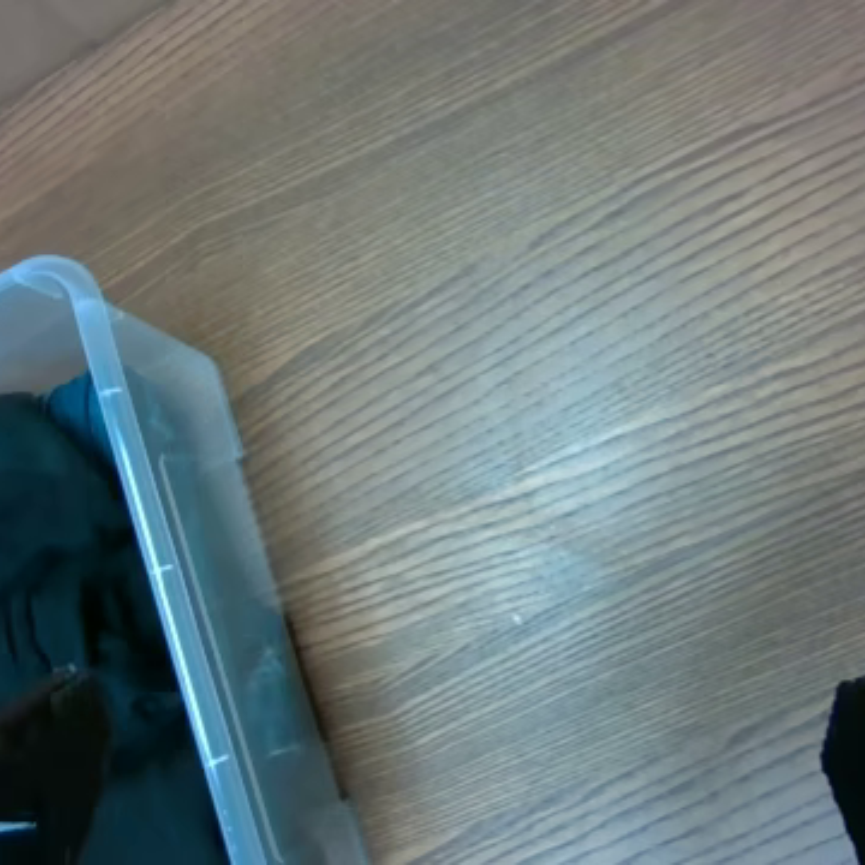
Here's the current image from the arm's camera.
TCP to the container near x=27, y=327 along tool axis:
292 mm
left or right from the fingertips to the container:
left
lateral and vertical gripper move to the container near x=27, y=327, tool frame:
217 mm to the left, then 41 mm down
